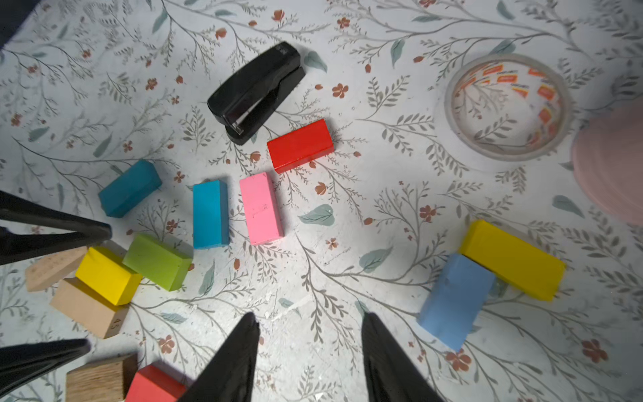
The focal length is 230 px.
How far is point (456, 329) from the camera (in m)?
0.16
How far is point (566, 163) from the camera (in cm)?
18.8
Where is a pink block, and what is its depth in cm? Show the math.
Pixel: (262, 218)
Opposite edges: (253, 175), (267, 242)
Apparent size = √((267 − 253)² + (242 − 175)²) = 68 px
Actual size ≈ 6.1 cm
Depth = focal length × actual size / apparent size = 230 × 6.1 / 68 = 20.6 cm
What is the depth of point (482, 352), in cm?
17.1
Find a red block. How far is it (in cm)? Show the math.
Pixel: (304, 144)
Opposite edges: (271, 158), (329, 134)
Apparent size = √((329 − 271)² + (158 − 134)²) = 63 px
Actual size ≈ 6.0 cm
Depth = focal length × actual size / apparent size = 230 × 6.0 / 63 = 21.9 cm
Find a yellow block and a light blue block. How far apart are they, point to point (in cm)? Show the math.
Yellow block: at (523, 265), depth ≈ 16.6 cm
Light blue block: at (454, 303), depth ≈ 16.8 cm
Difference across the image ≈ 5.7 cm
Depth difference = 16.8 − 16.6 = 0.2 cm
Distance = √(difference across the image² + depth difference²) = √(5.7² + 0.2²) = 5.7 cm
